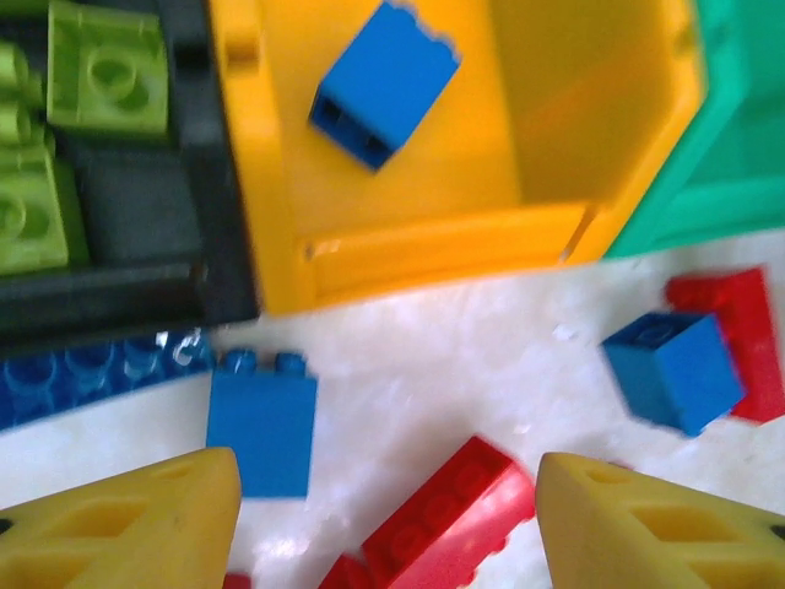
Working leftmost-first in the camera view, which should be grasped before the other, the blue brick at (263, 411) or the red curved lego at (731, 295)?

The blue brick

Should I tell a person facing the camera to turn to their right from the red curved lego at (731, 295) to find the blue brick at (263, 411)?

Yes

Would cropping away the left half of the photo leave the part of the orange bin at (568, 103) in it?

Yes

